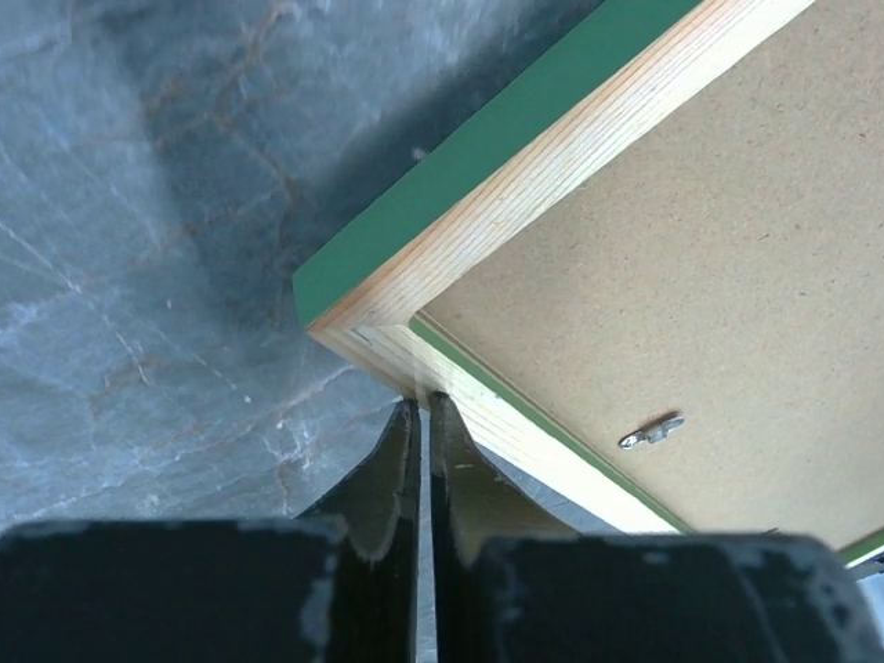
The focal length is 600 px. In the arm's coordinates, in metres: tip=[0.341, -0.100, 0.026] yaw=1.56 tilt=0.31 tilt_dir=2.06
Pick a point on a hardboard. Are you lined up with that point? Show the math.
Hardboard: pixel (756, 286)
Going straight down, the gripper lands at: (409, 357)
Error right in the image ~ 0.105 m
Error up in the image ~ 0.006 m
Image right, in the arm's axes = (cos(yaw), sin(yaw)) = (cos(1.56), sin(1.56)) = (0.011, 1.000)
Image up, in the arm's axes = (-sin(yaw), cos(yaw)) = (-1.000, 0.011)
Move = error right * image right + error up * image up = 0.105 * (0.011, 1.000) + 0.006 * (-1.000, 0.011) = (-0.005, 0.105) m
Goal = tip + move = (0.341, -0.100) + (-0.005, 0.105) = (0.336, 0.005) m
Length of the move = sqrt((-0.005)**2 + 0.105**2) = 0.105 m
Lined up (within 0.02 m)? 0.105 >= 0.02, so no
